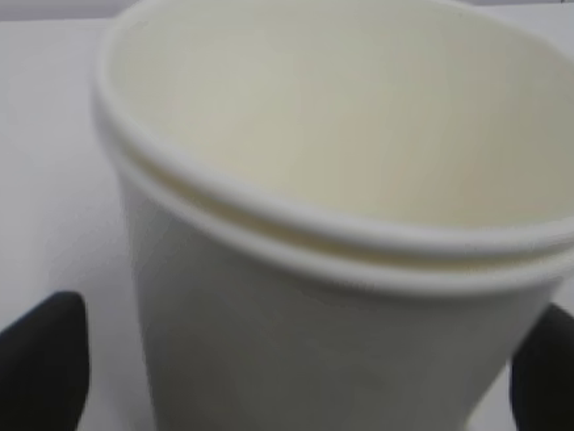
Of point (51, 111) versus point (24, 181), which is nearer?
point (24, 181)

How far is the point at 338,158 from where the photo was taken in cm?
12.5

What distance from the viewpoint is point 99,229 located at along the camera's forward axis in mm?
175

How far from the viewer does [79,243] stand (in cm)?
17.0

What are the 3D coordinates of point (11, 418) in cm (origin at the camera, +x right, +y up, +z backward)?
(-3.8, -2.8, -9.3)

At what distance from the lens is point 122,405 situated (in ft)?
0.439

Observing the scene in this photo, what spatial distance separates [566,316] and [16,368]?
88 millimetres

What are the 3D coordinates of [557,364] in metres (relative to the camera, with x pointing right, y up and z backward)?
(0.043, -0.023, -0.105)

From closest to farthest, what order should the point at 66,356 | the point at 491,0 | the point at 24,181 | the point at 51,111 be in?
the point at 66,356
the point at 24,181
the point at 51,111
the point at 491,0

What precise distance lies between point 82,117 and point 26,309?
88 mm

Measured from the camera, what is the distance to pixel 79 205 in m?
0.182

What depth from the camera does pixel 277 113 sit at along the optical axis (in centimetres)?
11.8

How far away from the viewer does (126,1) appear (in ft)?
1.007

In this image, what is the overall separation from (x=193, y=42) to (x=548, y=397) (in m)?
0.081

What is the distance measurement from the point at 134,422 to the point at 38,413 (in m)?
0.032

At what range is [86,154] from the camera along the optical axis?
0.665 feet

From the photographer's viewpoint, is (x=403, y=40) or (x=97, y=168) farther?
(x=97, y=168)

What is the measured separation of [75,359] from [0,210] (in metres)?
0.078

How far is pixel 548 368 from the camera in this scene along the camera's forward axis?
10.8 cm

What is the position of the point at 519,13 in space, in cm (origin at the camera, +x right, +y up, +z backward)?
(13.7, 11.9, -37.2)

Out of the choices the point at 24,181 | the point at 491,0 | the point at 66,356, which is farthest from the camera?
the point at 491,0
